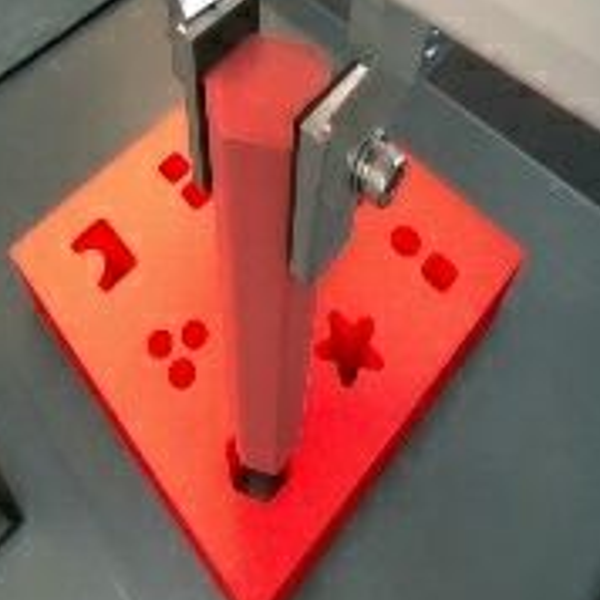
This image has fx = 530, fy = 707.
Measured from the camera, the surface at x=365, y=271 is 32 centimeters away.
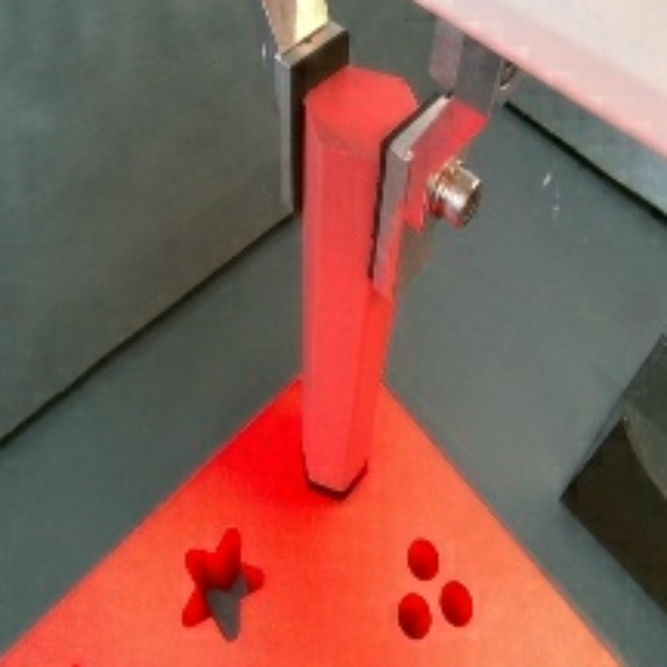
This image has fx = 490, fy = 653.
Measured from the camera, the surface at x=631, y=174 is 43 centimeters away.
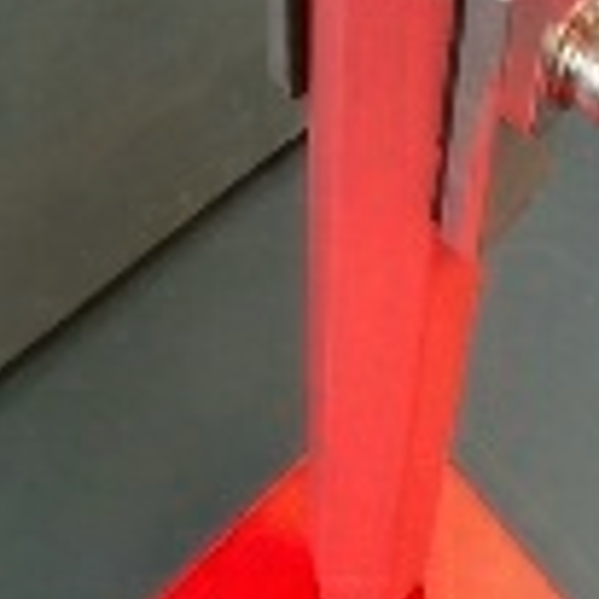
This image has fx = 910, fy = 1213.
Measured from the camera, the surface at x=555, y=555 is 33 centimeters away.
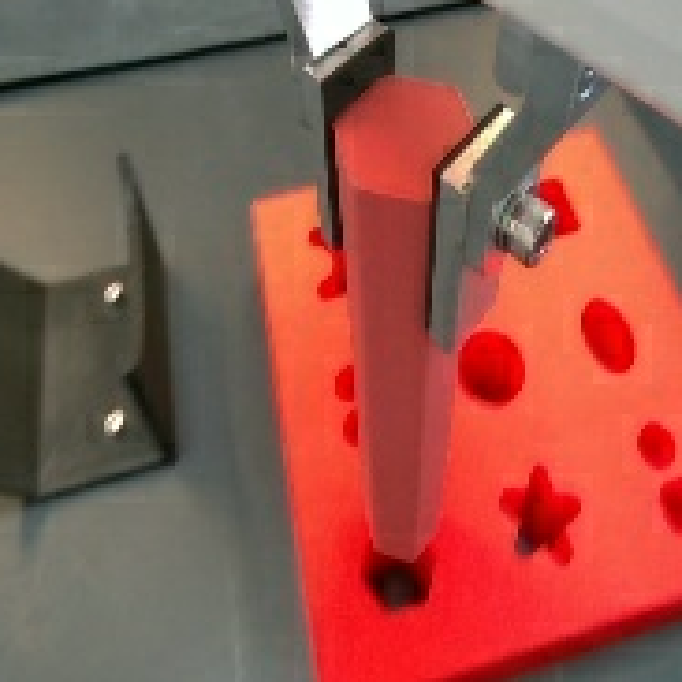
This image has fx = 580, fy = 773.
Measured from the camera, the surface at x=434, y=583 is 26 centimeters away.
